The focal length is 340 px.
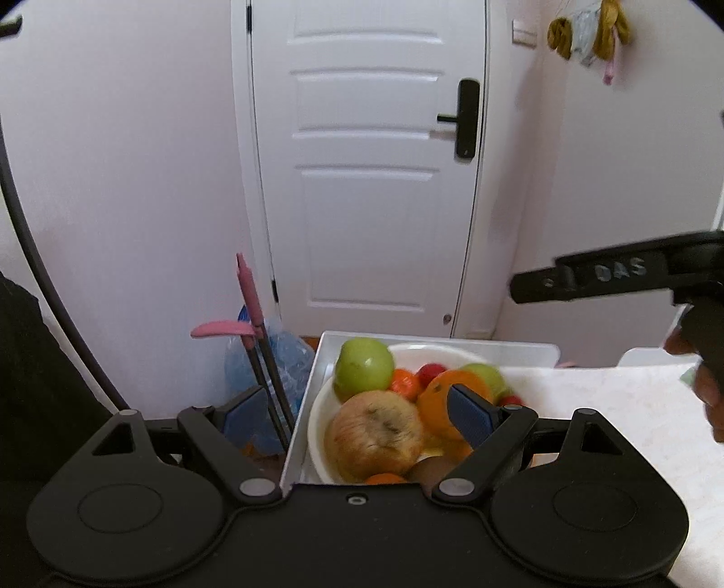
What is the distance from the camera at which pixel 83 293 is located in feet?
1.507

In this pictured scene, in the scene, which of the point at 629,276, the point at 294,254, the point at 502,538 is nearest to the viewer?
the point at 502,538

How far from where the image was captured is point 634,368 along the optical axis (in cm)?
33.9

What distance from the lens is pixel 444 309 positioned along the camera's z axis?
137.6cm

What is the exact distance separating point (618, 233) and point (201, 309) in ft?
3.573

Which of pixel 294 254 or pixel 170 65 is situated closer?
pixel 170 65

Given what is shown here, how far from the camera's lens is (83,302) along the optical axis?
45.8 centimetres

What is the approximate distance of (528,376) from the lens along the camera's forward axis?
347mm

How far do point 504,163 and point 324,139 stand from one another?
2.008 ft

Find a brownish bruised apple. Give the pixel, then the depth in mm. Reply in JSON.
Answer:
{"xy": [374, 434], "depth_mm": 221}

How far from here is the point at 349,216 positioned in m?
1.173

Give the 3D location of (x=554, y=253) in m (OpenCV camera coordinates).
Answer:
(0.572, -0.175, 0.861)

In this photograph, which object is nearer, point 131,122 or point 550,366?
point 550,366

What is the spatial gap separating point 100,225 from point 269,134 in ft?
2.339

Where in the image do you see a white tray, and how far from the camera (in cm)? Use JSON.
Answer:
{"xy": [521, 350], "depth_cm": 34.3}

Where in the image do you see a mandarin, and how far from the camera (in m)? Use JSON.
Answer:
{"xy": [404, 380], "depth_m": 0.299}

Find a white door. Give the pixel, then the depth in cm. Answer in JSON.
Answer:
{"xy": [367, 181], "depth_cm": 108.8}

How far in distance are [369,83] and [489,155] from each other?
0.458 metres

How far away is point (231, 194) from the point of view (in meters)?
1.027

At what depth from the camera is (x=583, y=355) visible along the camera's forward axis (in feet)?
2.248

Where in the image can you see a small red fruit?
[429,372]

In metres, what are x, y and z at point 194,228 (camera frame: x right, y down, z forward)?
(-0.457, -0.236, 0.843)

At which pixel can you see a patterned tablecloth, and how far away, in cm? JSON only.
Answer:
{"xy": [611, 407], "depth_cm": 30.1}
